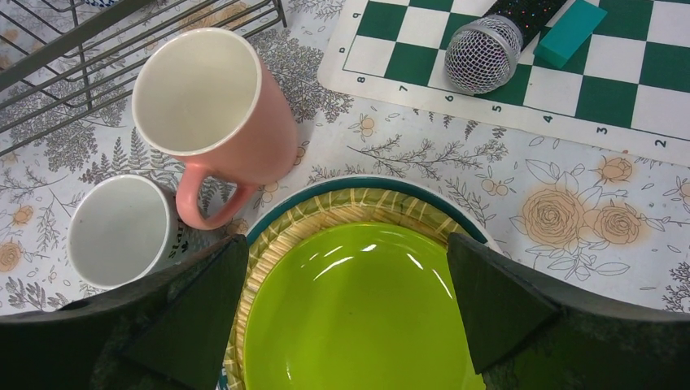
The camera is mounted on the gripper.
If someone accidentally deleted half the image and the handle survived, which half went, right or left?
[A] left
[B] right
[B]
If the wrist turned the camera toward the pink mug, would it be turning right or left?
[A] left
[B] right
[A]
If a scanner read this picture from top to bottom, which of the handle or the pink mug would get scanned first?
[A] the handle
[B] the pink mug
[B]
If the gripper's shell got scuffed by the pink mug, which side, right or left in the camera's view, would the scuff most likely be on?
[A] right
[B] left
[B]
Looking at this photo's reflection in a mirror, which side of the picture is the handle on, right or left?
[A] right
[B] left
[A]
